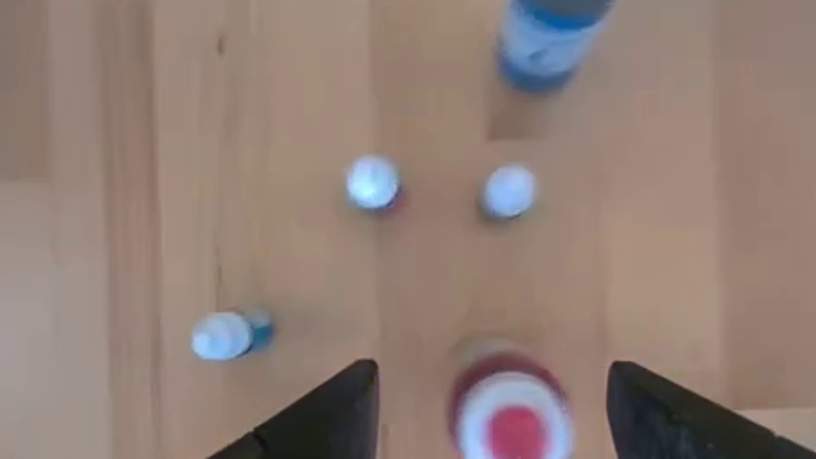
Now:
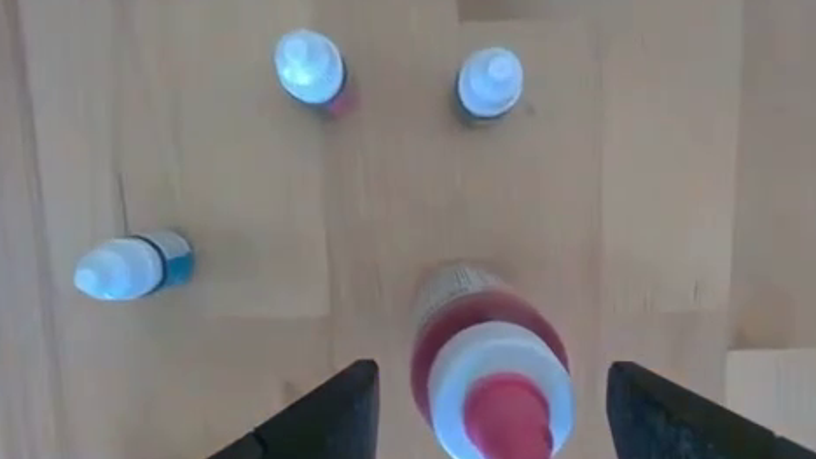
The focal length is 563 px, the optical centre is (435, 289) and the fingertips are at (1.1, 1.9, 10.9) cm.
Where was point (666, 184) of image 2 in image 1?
[660, 267]
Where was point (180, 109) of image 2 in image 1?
[271, 213]
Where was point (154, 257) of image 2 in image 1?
[246, 326]
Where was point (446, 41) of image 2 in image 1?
[477, 159]
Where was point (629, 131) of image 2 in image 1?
[626, 226]
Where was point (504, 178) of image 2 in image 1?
[522, 264]
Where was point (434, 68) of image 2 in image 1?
[467, 180]
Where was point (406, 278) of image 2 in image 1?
[442, 345]
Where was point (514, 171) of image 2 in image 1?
[531, 259]
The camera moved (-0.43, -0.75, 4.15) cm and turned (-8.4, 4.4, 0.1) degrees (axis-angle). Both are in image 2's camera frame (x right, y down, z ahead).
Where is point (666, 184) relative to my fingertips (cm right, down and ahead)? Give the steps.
Match in image 1: (660, 267)
Lens distortion: small
Corrected for the turn = (660, 267) rotated by (8.4, -4.4, -0.1) degrees = (614, 185)
Shift in x = 614 - 666 = -52 px
Pixels from centre = 614 - 435 = 179 px
Depth = (focal length * move right - pixels from centre * move ahead) / shift = (563 * (-0.43) - 179 * 4.15) / (-52) = (-242.09 - 742.85) / (-52) = -984.94 / (-52) = 18.9 cm
Right of the camera = (x - centre x) * depth / focal length = (666 - 435) * 18.9 / 563 = 7.8 cm
Down from the camera = (y - centre y) * depth / focal length = (184 - 289) * 18.9 / 563 = -3.5 cm
From the fingertips = (right, down, depth) - fingertips = (7.8, -3.5, 18.9) - (1.1, 1.9, 10.9) = (6.7, -5.4, 8.0) cm
Between the fingers? no
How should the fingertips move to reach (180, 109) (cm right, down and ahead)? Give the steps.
Match in image 1: (271, 213)
Lens distortion: small
Corrected for the turn = (271, 213) rotated by (8.4, -4.4, -0.1) degrees = (217, 124)
Shift in x = 217 - 180 = 37 px
Pixels from centre = 217 - 435 = -218 px
Depth = (focal length * move right - pixels from centre * move ahead) / shift = (563 * (-0.43) - (-218) * 4.15) / 37 = (-242.09 - (-904.7)) / 37 = 662.61 / 37 = 17.9 cm
Right of the camera = (x - centre x) * depth / focal length = (180 - 435) * 17.9 / 563 = -8.1 cm
Down from the camera = (y - centre y) * depth / focal length = (109 - 289) * 17.9 / 563 = -5.7 cm
From the fingertips = (right, down, depth) - fingertips = (-8.1, -5.7, 17.9) - (1.1, 1.9, 10.9) = (-9.2, -7.6, 7.0) cm
Between the fingers? no
